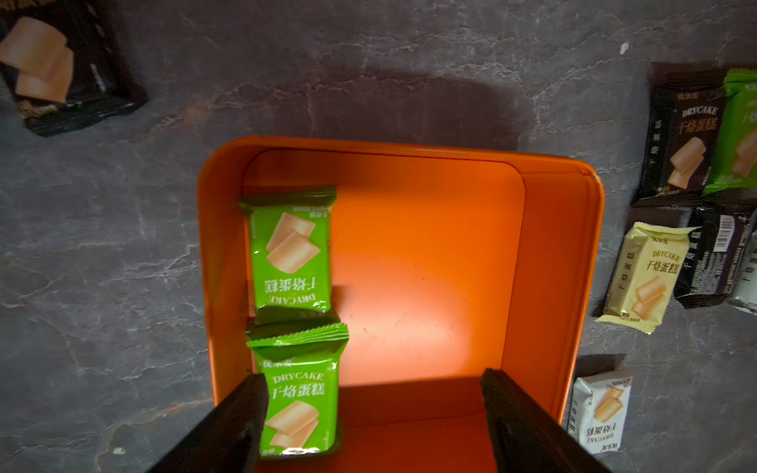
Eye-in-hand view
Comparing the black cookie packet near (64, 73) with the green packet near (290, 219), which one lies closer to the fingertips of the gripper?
green packet
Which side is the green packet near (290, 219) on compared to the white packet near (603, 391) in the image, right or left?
left
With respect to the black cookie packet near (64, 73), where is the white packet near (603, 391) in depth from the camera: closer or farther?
farther
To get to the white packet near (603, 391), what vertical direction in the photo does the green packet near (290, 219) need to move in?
down
